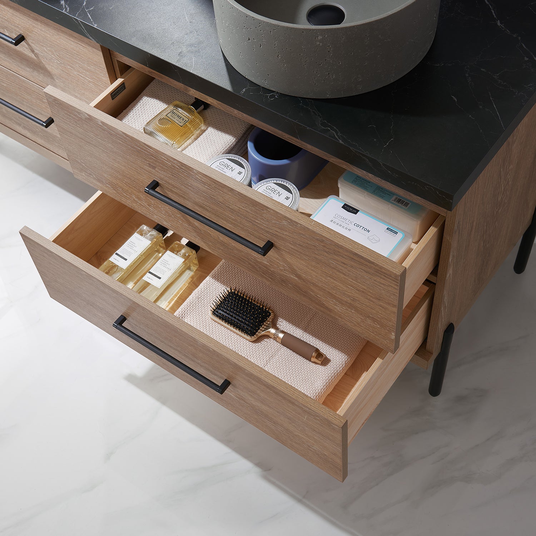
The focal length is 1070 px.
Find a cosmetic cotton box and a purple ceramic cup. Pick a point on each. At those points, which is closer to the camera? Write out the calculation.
Cosmetic cotton box: pixel (364, 228), depth: about 175.2 cm
Purple ceramic cup: pixel (281, 159), depth: about 197.6 cm
Compare the depths: 175.2 < 197.6
Answer: cosmetic cotton box
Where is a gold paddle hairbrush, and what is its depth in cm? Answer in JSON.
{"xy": [256, 322], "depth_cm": 196.1}
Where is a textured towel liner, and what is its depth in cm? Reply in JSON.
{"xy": [288, 321], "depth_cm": 199.6}
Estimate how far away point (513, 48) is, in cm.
179.7
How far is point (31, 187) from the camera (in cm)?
266.4
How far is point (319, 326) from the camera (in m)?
1.981
